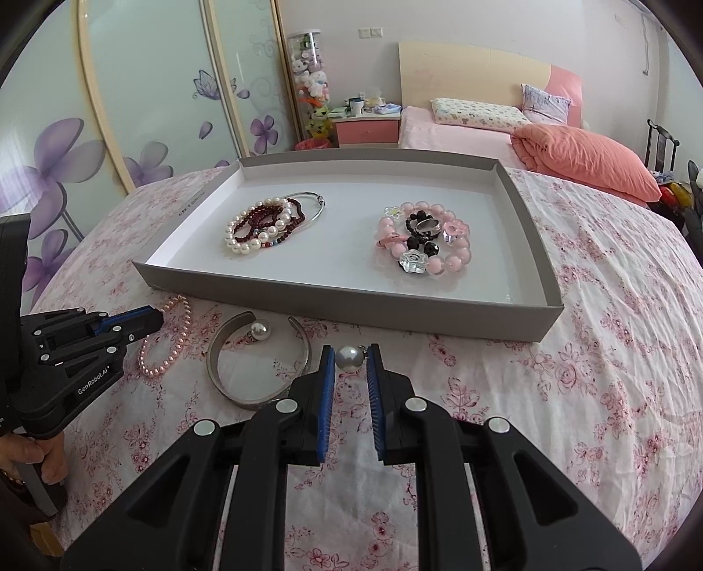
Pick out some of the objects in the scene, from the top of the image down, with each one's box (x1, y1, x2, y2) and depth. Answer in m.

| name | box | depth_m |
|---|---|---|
| white patterned pillow | [522, 84, 572, 126] | 1.253 |
| white patterned pillow | [431, 98, 530, 133] | 1.269 |
| pink nightstand | [332, 112, 400, 148] | 1.643 |
| pink pearl bracelet | [376, 201, 472, 275] | 0.178 |
| black bead bracelet | [405, 210, 441, 246] | 0.198 |
| pink pearl bracelet | [138, 295, 191, 378] | 0.170 |
| thin silver bangle | [206, 311, 312, 410] | 0.169 |

